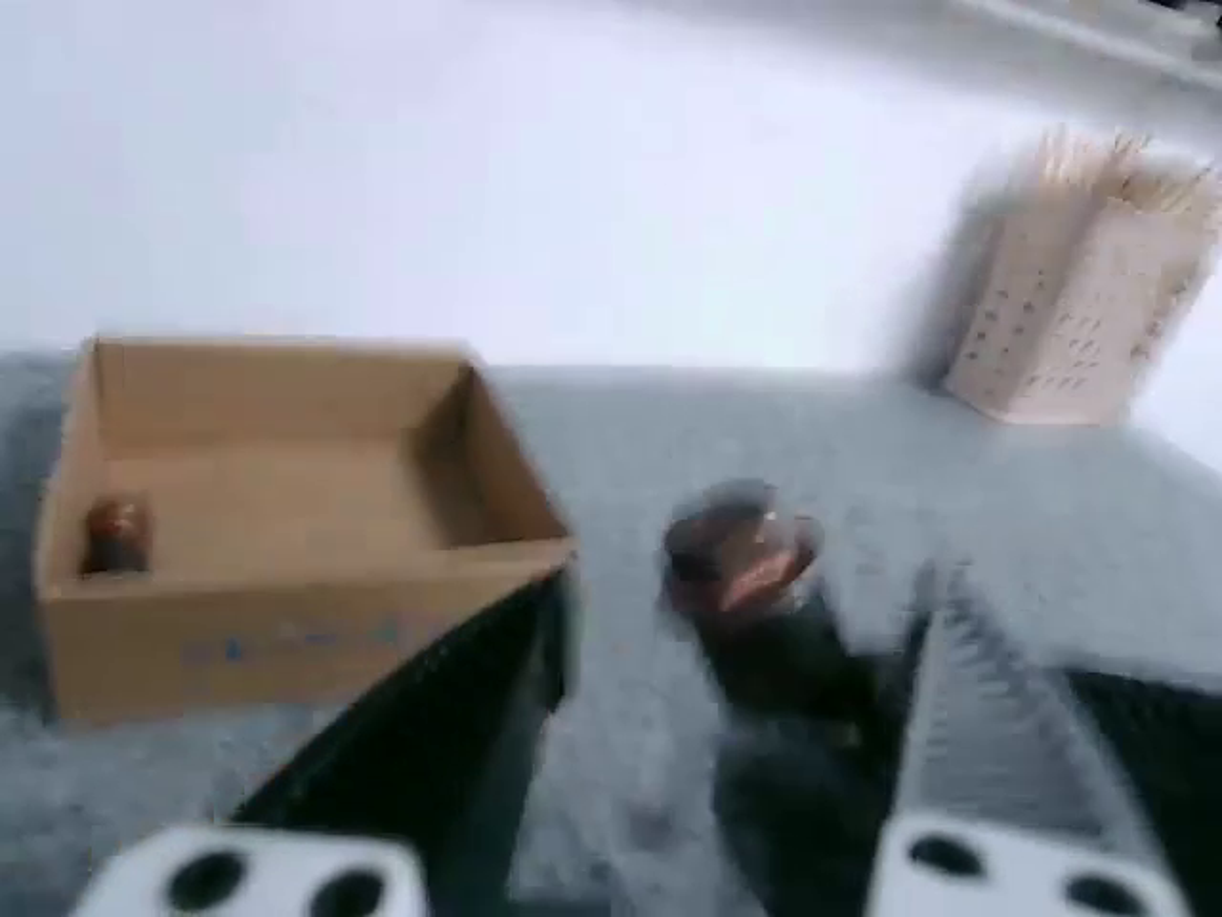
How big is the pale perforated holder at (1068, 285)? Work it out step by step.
True size ≈ 20.1 cm
Edges: (1032, 423), (1139, 164)
Size in the image = sqrt((1139 - 1032)^2 + (423 - 164)^2) = 280 px
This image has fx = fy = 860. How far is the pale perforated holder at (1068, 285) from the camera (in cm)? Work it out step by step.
Depth = focal length * true size / size in the image = 860 * 20.1 / 280 = 61.7 cm
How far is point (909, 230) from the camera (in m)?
0.600
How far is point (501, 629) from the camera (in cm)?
11.4
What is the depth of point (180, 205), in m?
0.436
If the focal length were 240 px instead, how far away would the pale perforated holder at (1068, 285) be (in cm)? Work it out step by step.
Depth = focal length * true size / size in the image = 240 * 20.1 / 280 = 17.2 cm
